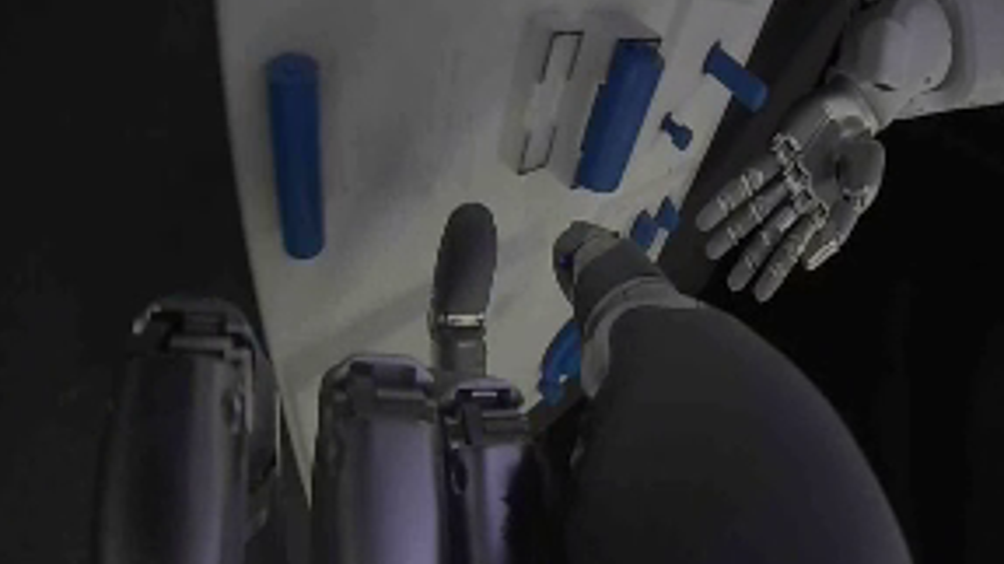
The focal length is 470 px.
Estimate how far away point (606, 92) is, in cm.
18.8
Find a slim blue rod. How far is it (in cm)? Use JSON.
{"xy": [299, 152], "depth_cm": 10.9}
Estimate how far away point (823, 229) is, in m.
0.371
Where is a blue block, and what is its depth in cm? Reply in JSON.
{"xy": [617, 113], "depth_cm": 19.1}
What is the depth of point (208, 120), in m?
0.102
